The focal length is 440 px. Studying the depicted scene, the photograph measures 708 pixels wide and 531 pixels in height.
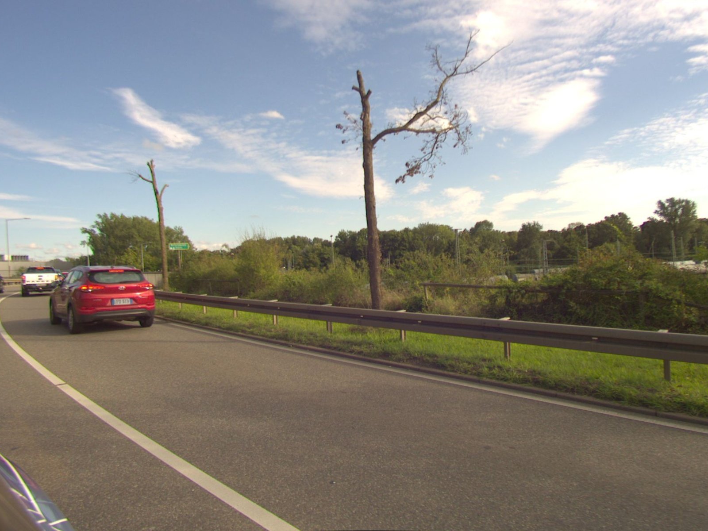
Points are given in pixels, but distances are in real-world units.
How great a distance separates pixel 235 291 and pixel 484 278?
11.3m

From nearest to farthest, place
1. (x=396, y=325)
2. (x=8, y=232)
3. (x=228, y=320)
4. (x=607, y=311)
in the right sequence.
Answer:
(x=396, y=325) → (x=607, y=311) → (x=228, y=320) → (x=8, y=232)

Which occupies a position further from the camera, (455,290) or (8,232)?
(8,232)

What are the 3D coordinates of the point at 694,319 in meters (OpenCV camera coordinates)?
(6.21, 0.96, 7.79)

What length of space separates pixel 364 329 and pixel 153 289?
19.3 ft

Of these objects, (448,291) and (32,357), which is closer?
(32,357)

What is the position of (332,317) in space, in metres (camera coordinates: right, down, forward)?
(-0.41, 0.98, 8.61)

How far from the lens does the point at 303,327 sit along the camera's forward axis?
9.97 metres

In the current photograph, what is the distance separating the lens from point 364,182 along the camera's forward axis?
29.2 ft

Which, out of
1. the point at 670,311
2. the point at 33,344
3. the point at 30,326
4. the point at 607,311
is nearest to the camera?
the point at 670,311

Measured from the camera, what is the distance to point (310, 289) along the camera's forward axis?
17.6m

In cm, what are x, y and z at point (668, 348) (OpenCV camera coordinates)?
(345, 88, 470)

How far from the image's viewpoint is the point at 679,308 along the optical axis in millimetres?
8010

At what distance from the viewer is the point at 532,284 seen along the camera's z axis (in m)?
9.92

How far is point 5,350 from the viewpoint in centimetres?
897

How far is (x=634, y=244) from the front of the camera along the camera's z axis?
9340mm

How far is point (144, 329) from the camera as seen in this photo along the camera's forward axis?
12.0 metres

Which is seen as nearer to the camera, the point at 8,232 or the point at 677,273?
the point at 677,273

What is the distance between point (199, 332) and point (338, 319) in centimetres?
442

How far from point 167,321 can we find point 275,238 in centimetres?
601

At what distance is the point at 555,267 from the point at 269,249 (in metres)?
11.6

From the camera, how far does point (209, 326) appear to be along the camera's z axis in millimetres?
11545

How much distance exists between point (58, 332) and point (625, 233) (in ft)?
45.4
